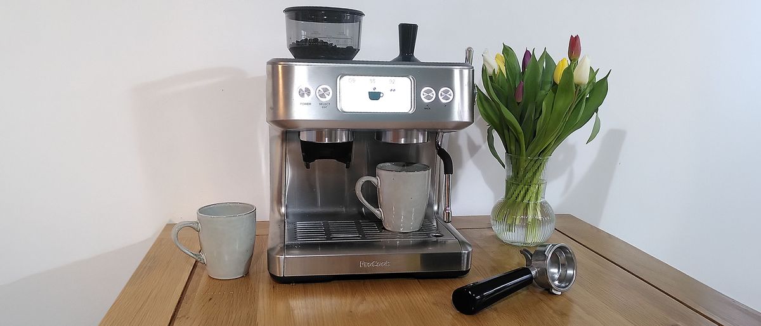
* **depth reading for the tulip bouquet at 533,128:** 113.2 cm.
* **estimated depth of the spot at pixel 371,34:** 126.6 cm.
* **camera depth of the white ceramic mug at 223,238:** 98.8 cm.
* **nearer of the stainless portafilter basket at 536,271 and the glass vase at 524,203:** The stainless portafilter basket.
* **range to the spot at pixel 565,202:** 144.6 cm.
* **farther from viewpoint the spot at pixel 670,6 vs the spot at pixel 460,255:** The spot at pixel 670,6.
